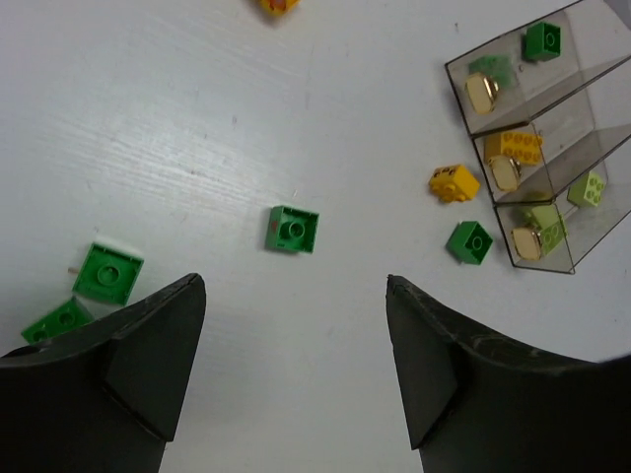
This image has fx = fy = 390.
Q: Subtracting the camera distance of the green lego @ (105, 280) from that of the small green brick @ (469, 241), is the result negative or positive?
A: positive
Q: Pushing the yellow brick @ (452, 182) from its left side in the image, would it travel toward the middle or the edge of the photo?
A: the edge
Q: To slip past the green lego @ (105, 280) without contact, should the gripper travel along the right or left part of the frame?
A: right
Q: Counting objects from the left edge of the photo, would the green lego @ (105, 280) be counted before the small green brick @ (469, 241)?
A: yes
Q: In the camera image, if the gripper moves a little to the right, is it moving toward or away from the yellow brick @ (452, 182)?
A: toward
Q: If the photo were rotated a quarter turn counterclockwise, would the small green brick @ (469, 241) end up nearer the bottom or top?
A: top
